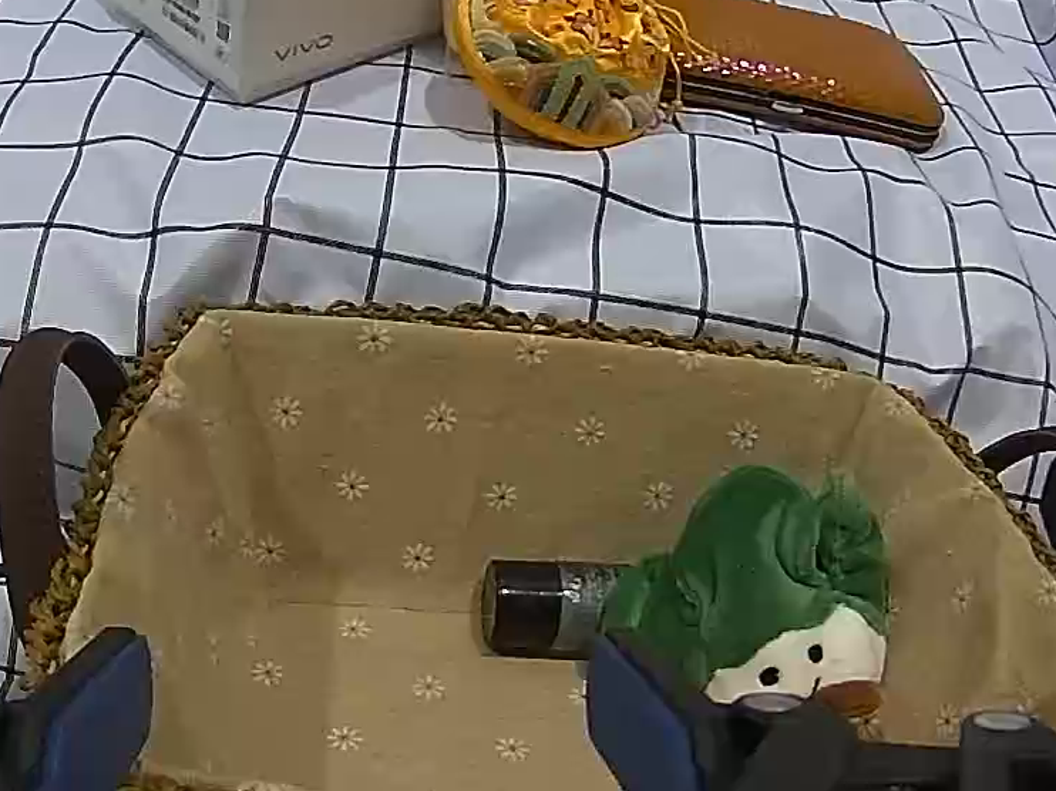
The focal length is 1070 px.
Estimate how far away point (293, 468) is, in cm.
31.6
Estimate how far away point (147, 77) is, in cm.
35.7
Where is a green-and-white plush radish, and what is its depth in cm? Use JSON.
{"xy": [760, 579], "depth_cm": 27.2}
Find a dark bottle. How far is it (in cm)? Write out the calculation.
Position in the image: (547, 608)
Endpoints: (479, 606), (604, 612)
Span in pixels = sqrt((604 - 479)^2 + (612 - 606)^2) = 125 px
Real span: about 3.7 cm
Depth = focal length * real span / span in pixels = 1070 * 3.7 / 125 = 31.7 cm
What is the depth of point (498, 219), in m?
0.315
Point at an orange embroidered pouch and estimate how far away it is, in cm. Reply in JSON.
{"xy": [561, 46], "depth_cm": 32.4}
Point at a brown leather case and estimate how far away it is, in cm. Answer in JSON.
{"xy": [810, 60], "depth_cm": 39.0}
